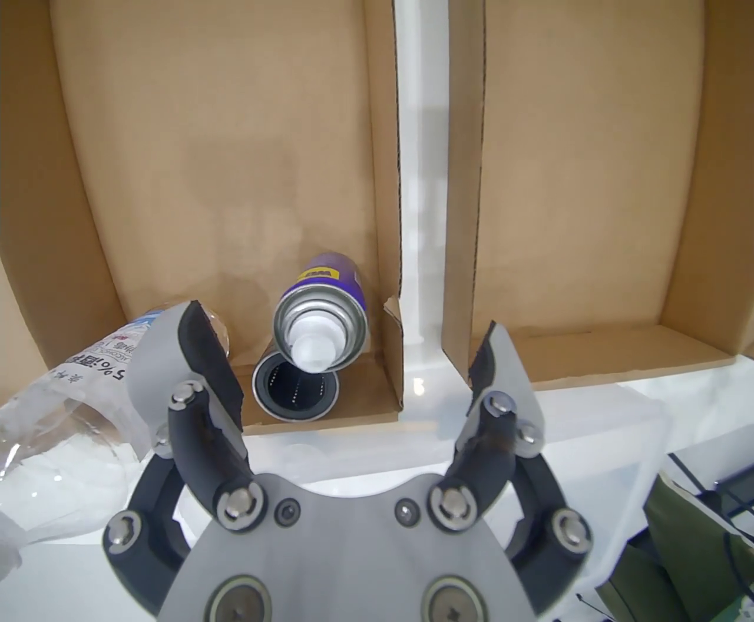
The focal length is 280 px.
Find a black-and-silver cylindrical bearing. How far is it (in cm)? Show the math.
Location: (294, 391)
Opposite edges: (252, 375), (334, 406)
Apparent span = √((334 − 252)² + (406 − 375)²) = 88 px
True span ≈ 5.0 cm
Distance = focal length × true span / apparent span = 280 × 5.0 / 88 = 15.9 cm
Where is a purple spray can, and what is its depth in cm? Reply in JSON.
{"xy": [323, 313], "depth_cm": 11.3}
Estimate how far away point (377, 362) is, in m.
0.227
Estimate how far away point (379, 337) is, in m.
0.230
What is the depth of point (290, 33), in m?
0.161
